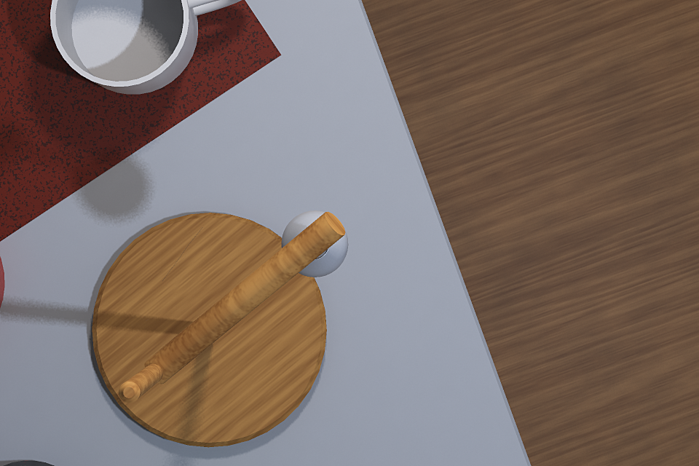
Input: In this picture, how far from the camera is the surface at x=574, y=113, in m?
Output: 2.02
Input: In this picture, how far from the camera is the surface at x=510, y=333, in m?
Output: 2.02
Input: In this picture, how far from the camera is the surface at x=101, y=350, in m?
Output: 1.38
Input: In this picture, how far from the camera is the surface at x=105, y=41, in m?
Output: 1.39
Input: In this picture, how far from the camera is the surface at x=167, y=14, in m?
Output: 1.39
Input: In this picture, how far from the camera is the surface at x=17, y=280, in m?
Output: 1.40
